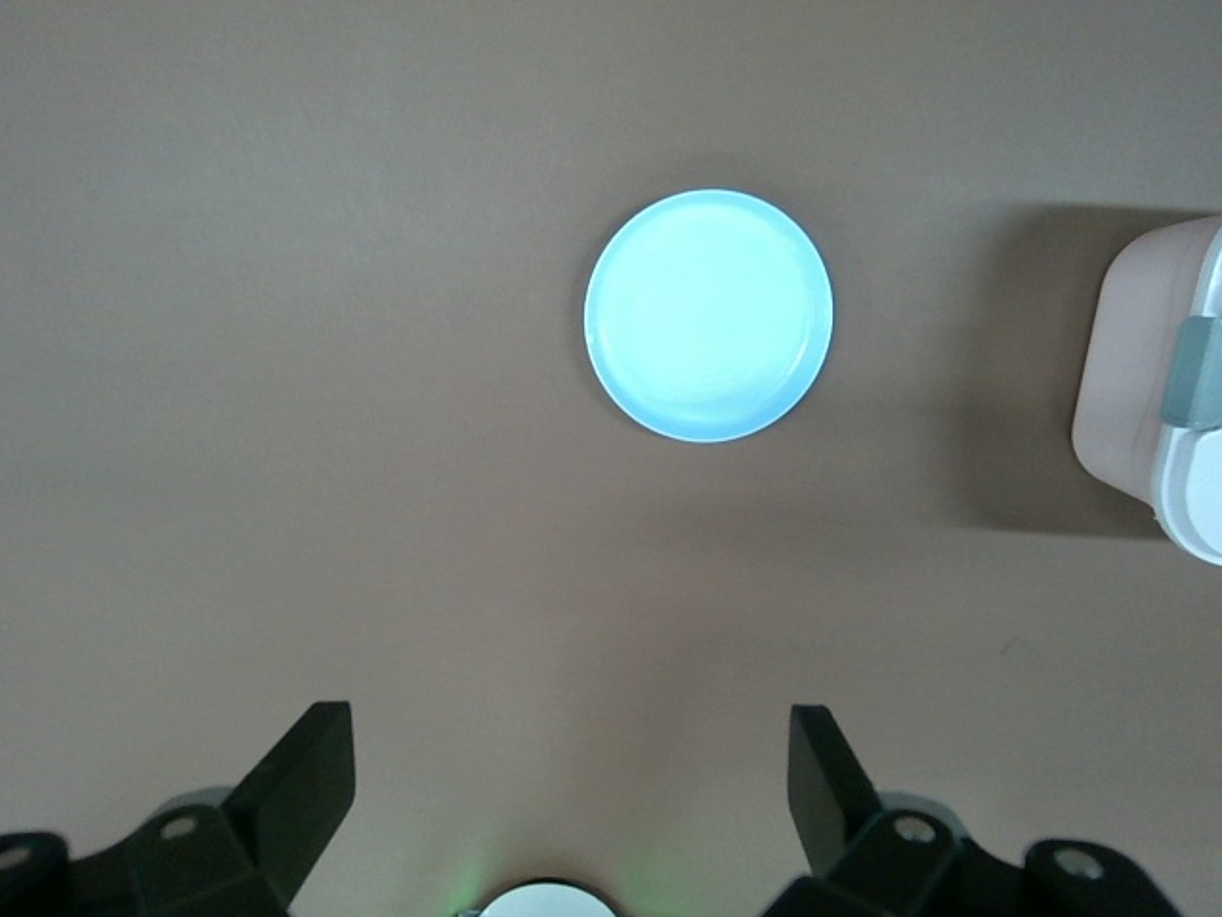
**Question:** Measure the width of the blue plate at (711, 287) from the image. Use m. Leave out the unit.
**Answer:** 0.185

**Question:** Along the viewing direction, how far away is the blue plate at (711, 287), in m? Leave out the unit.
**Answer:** 0.560

